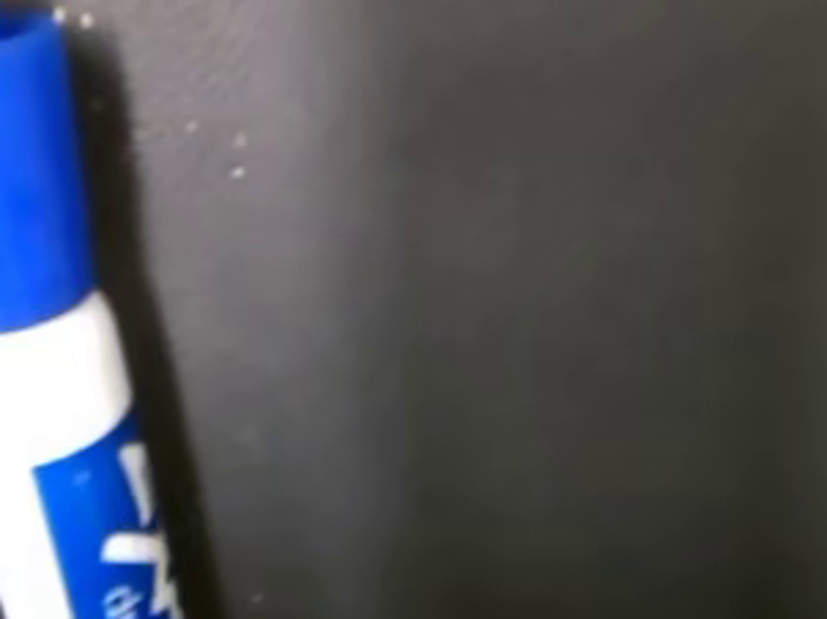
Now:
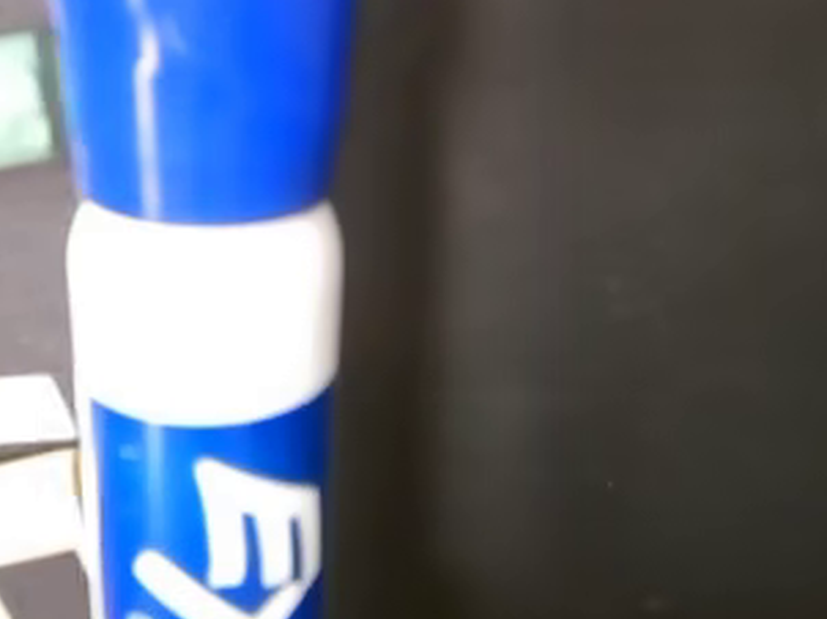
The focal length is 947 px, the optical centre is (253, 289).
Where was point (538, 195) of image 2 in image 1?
[180, 362]
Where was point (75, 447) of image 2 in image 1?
out of view
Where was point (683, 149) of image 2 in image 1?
[299, 329]
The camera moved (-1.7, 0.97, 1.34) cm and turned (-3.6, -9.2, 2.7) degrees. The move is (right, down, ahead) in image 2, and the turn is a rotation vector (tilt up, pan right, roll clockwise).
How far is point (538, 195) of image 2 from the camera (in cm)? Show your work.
Same point in image 1: (180, 362)
Lens distortion: small
Corrected for the turn = (180, 362) rotated by (3.6, 9.2, -2.7) degrees = (334, 302)
Parallax in x = 334 − 538 = -204 px
Pixels from centre = 334 − 253 = 81 px
Depth = (focal length × move right − pixels from centre × move ahead) / parallax = (947 × (-1.7) − 81 × 1.34) / (-204) = (-1609.9 − 108.54) / (-204) = -1718.44 / (-204) = 8.4 cm
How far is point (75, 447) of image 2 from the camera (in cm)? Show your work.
Same point in image 1: out of view, so can't triangulate
Depth by eye ≈ 9.8 cm
